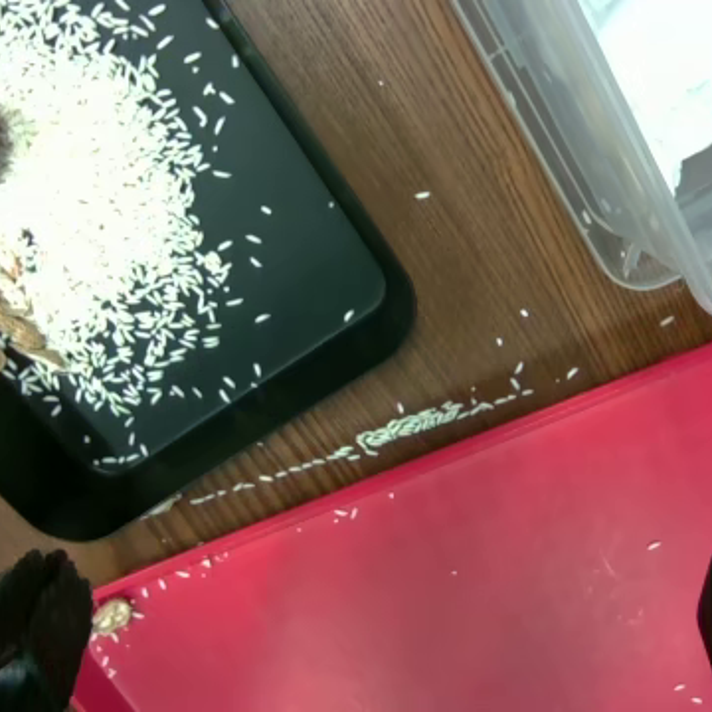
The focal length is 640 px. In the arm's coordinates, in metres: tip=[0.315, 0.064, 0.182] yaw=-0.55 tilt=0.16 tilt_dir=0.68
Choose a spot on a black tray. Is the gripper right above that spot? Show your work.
Black tray: pixel (26, 447)
Where the gripper would land: (370, 301)
Gap right in the image ≈ -0.150 m
Gap up in the image ≈ -0.063 m
Image right, in the arm's axes = (cos(yaw), sin(yaw)) = (cos(-0.55), sin(-0.55)) = (0.853, -0.523)
Image up, in the arm's axes = (-sin(yaw), cos(yaw)) = (0.523, 0.853)
Move = gap right × image right + gap up × image up = -0.150 × (0.853, -0.523) + (-0.063) × (0.523, 0.853) = (-0.161, 0.025) m
New position = tip + move = (0.315, 0.064) + (-0.161, 0.025) = (0.154, 0.089) m
Distance to move = √((-0.161)² + 0.025²) = 0.163 m
Lined up (within 0.02 m)? 0.163 ≥ 0.02, so no
